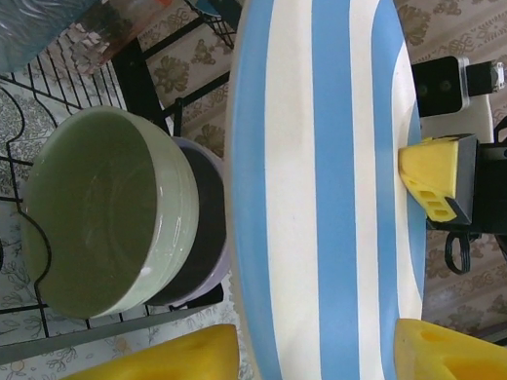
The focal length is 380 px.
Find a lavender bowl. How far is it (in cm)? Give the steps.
Position in the image: (212, 214)
Opposite edges: (184, 305), (209, 151)
Apparent size = √((209 − 184)² + (305 − 151)²) = 156 px
Real size ≈ 13.8 cm
Distance = focal length × real size ÷ apparent size = 380 × 13.8 ÷ 156 = 33.6 cm
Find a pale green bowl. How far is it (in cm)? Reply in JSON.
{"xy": [109, 209], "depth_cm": 31.5}
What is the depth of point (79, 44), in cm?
42.6
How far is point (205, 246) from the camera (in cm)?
32.0
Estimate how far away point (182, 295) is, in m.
0.323
